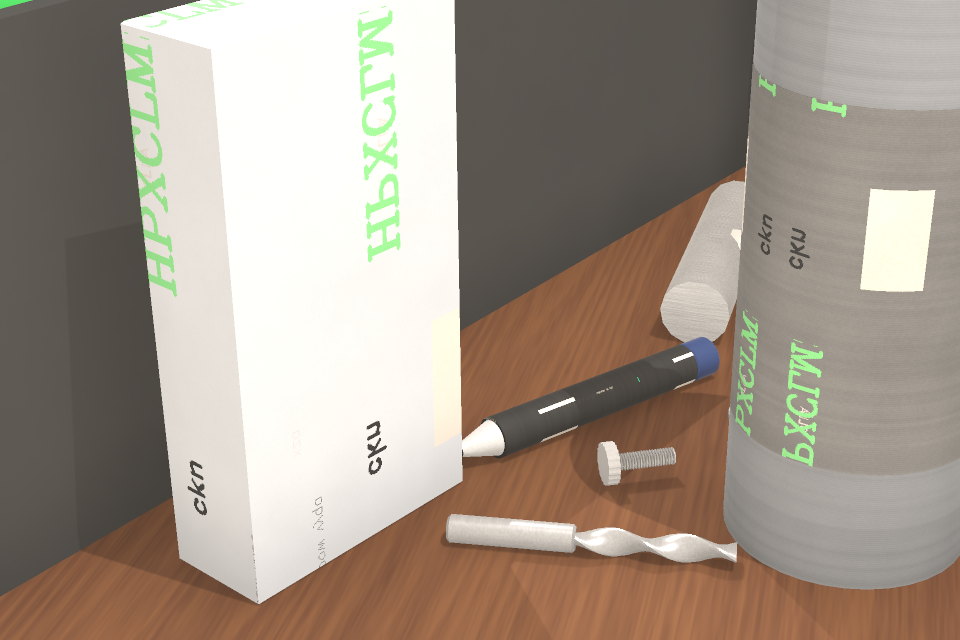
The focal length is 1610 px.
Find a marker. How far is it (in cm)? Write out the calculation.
Location: (591, 399)
Endpoints: (581, 382), (596, 419)
Span in pixels = sqrt((596 - 581)^2 + (419 - 382)^2) = 40 px
Real span ≈ 1.4 cm
Distance from the camera = focal length * real span / span in pixels = 1610 * 1.4 / 40 = 56.4 cm
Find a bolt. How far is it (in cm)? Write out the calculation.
Location: (629, 460)
Endpoints: (598, 464), (675, 455)
Span in pixels = sqrt((675 - 598)^2 + (464 - 455)^2) = 78 px
Real span ≈ 2.6 cm
Distance from the camera = focal length * real span / span in pixels = 1610 * 2.6 / 78 = 53.7 cm
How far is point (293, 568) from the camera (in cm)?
48.4
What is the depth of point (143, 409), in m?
0.510
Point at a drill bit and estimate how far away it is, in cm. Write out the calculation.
Location: (588, 540)
Endpoints: (446, 527), (736, 552)
Span in pixels = sqrt((736 - 446)^2 + (552 - 527)^2) = 291 px
Real span ≈ 8.9 cm
Distance from the camera = focal length * real span / span in pixels = 1610 * 8.9 / 291 = 49.2 cm
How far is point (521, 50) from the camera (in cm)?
62.2
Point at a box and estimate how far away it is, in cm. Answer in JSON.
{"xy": [299, 271], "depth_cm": 44.9}
